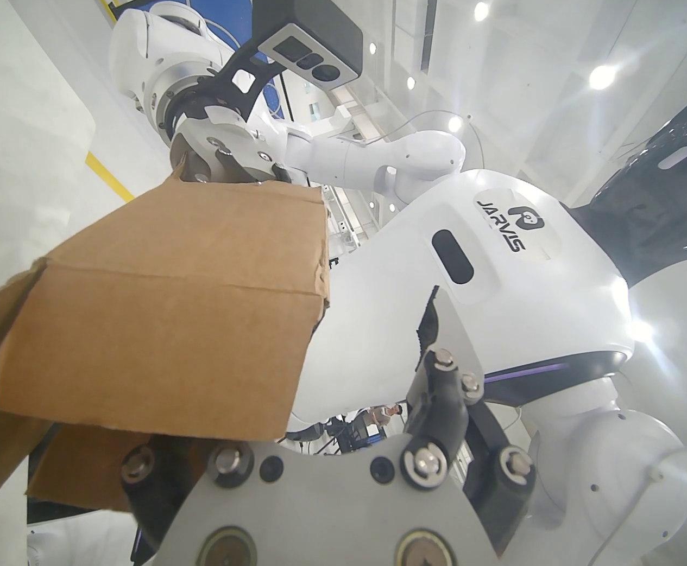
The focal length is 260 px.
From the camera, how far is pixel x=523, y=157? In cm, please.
Looks like 408.2 cm.
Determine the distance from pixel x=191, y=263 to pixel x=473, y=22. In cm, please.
About 552.4 cm apart.
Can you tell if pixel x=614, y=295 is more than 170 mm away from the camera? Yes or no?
Yes.
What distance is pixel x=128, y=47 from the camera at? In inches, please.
Close to 7.4 in.
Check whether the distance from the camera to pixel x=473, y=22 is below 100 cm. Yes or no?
No.
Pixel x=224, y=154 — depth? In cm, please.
Its depth is about 15.0 cm.
